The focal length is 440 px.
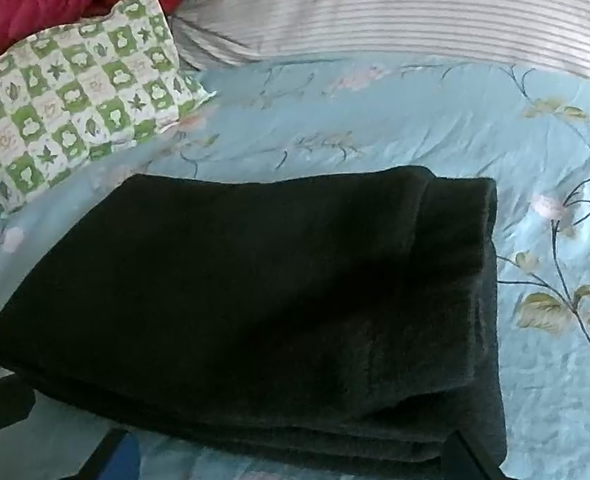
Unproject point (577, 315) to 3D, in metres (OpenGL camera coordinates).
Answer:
(0.151, -0.034, -0.193)

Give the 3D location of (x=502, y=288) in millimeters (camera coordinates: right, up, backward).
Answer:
(115, -23, -221)

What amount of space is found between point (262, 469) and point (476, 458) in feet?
0.323

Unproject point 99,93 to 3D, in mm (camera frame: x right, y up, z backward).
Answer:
(-255, 204, -514)

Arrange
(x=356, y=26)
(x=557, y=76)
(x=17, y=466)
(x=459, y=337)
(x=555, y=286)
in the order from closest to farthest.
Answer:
(x=459, y=337), (x=17, y=466), (x=555, y=286), (x=557, y=76), (x=356, y=26)

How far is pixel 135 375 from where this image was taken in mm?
151

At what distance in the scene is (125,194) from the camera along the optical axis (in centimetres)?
25.7

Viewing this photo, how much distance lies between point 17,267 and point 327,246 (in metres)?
0.300

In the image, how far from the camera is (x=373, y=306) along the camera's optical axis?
0.460 feet

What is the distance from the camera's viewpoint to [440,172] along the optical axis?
344 mm

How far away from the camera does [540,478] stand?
0.423ft

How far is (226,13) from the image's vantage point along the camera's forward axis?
2.001 ft

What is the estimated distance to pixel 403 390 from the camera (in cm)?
11.9

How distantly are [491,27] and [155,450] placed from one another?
20.50 inches

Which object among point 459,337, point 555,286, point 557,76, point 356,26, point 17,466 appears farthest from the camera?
point 356,26

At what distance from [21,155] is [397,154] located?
0.430 metres

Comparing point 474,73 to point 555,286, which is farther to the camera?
point 474,73

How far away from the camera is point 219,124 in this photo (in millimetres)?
512

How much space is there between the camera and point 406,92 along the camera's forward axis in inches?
17.87

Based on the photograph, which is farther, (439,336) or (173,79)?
(173,79)

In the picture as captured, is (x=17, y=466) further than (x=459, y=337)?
Yes

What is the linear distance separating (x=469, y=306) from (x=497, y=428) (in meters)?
0.047

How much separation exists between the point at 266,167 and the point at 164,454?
275 mm
